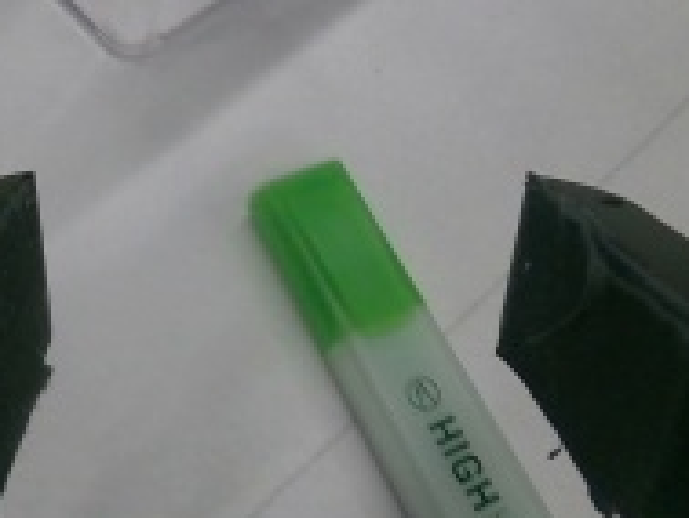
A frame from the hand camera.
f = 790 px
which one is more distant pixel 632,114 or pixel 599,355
Pixel 632,114.

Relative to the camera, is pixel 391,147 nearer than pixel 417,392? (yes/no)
No.

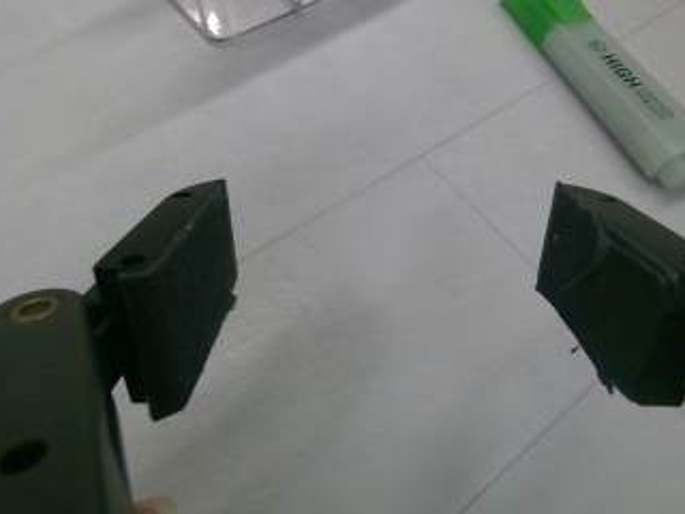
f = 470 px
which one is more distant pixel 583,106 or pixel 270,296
Pixel 583,106.

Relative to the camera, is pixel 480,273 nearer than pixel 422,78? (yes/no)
Yes.

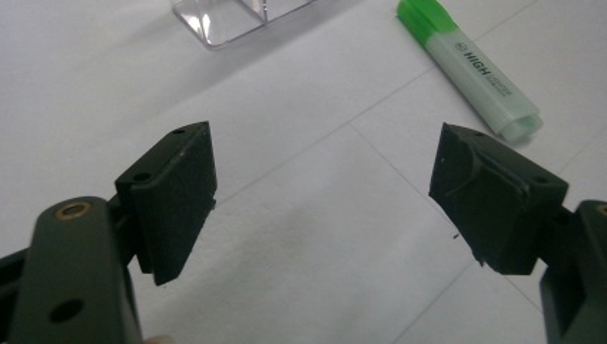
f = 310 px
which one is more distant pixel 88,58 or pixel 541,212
Pixel 88,58.

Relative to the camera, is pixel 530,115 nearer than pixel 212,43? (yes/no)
Yes.

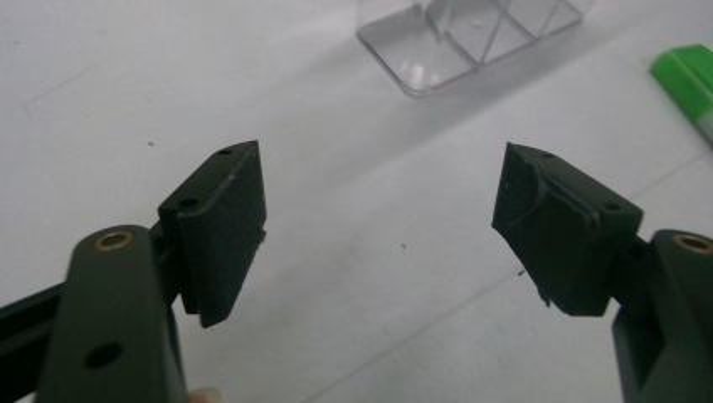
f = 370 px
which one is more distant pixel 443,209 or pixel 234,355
Pixel 443,209.

